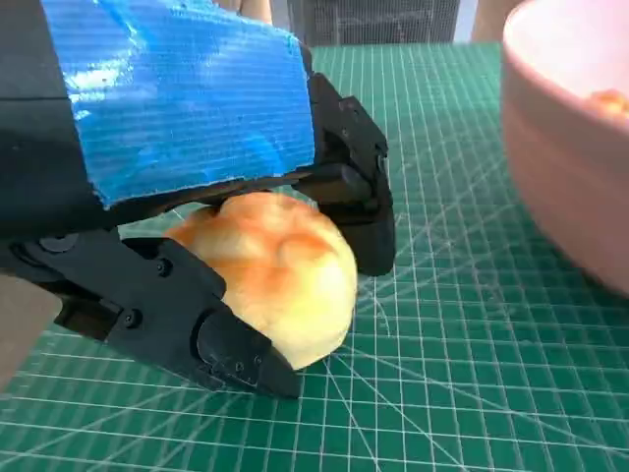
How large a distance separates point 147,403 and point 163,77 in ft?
0.431

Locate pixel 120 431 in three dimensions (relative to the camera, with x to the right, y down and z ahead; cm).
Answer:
(-7.1, 7.1, 14.1)

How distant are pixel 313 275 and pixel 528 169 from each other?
9.4 cm

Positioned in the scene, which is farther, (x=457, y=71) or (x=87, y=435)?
(x=457, y=71)

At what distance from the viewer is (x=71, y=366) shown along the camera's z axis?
0.161 meters

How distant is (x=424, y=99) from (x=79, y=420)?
1.004 ft

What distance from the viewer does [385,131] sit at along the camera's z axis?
282 millimetres

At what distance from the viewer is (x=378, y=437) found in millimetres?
135

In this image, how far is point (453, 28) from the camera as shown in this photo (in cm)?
119.6

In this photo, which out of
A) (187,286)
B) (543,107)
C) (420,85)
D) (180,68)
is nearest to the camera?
(180,68)

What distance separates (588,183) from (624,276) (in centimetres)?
4.1

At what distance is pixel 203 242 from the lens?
0.387ft

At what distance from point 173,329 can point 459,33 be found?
54.75 inches

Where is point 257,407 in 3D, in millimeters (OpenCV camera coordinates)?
(-21, 64, 145)

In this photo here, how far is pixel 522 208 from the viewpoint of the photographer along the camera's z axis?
0.215 meters

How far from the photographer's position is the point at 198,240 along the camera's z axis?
0.118m

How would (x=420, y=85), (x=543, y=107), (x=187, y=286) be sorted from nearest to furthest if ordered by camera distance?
1. (x=187, y=286)
2. (x=543, y=107)
3. (x=420, y=85)

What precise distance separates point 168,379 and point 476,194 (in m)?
0.189

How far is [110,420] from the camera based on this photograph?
14.4 centimetres

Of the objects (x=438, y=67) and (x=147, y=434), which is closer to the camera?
(x=147, y=434)

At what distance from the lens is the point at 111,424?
0.469 feet

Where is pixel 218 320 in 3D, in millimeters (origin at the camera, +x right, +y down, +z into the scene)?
(-23, 19, 92)

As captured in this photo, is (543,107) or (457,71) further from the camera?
(457,71)
